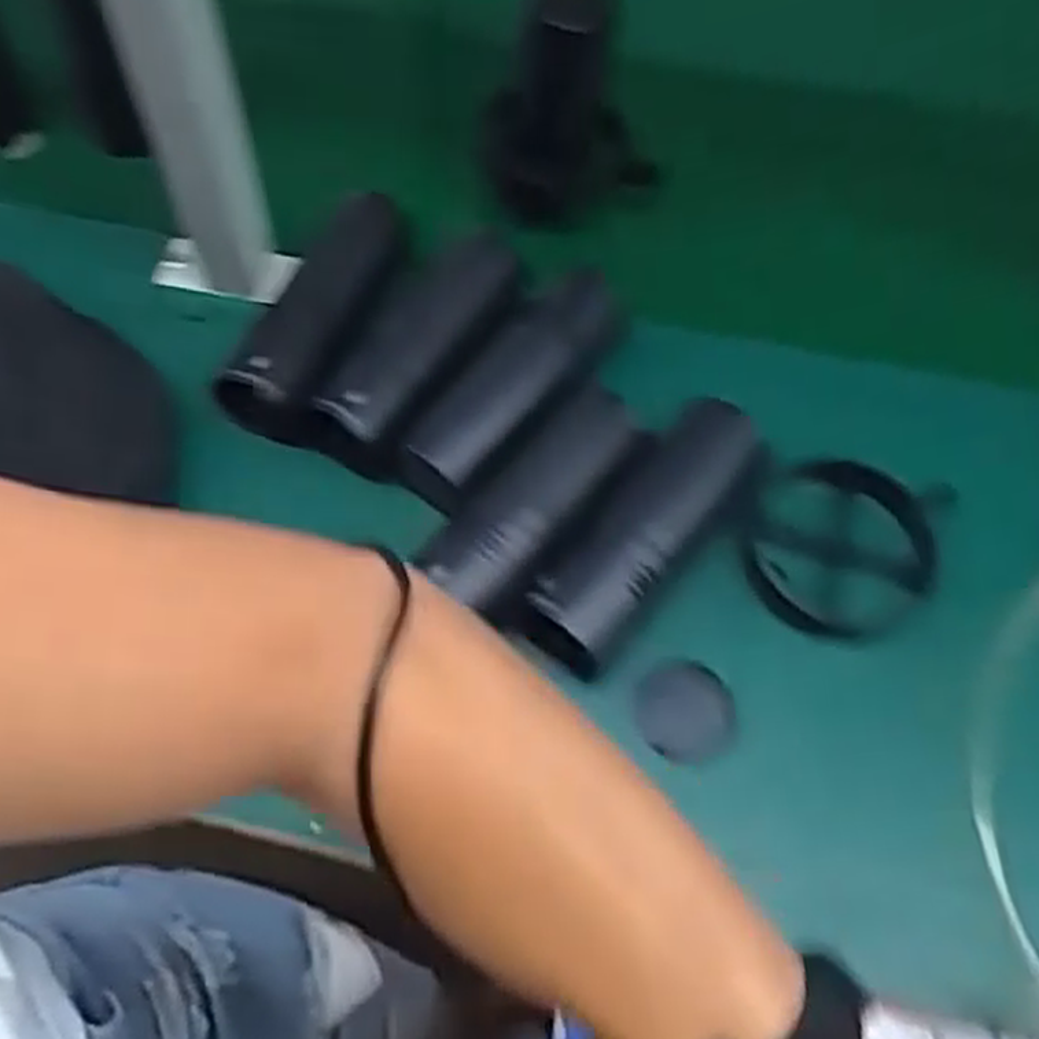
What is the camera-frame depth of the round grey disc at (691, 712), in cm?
56.2
